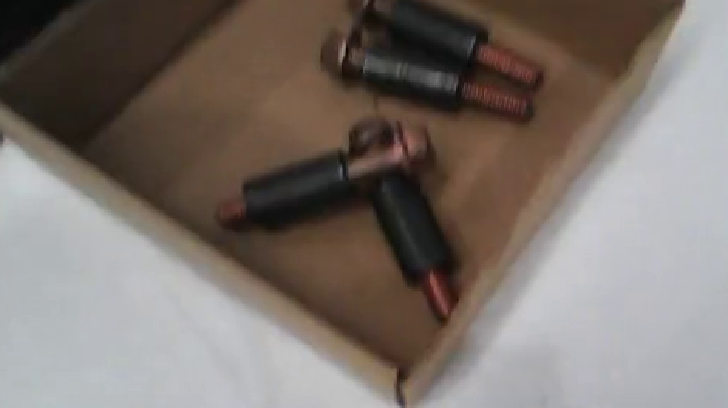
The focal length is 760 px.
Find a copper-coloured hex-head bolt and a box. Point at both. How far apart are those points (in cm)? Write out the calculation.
Copper-coloured hex-head bolt: pixel (459, 39), depth ≈ 27.9 cm
Box: pixel (176, 85), depth ≈ 28.8 cm
Gap across the image ≈ 10.7 cm
Depth gap = 28.8 - 27.9 = 0.9 cm
Total distance = √(gap across the image² + depth gap²) = √(10.7² + 0.9²) = 10.7 cm
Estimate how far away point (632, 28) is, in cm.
27.6
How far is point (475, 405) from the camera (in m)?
0.246
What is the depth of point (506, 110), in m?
0.282
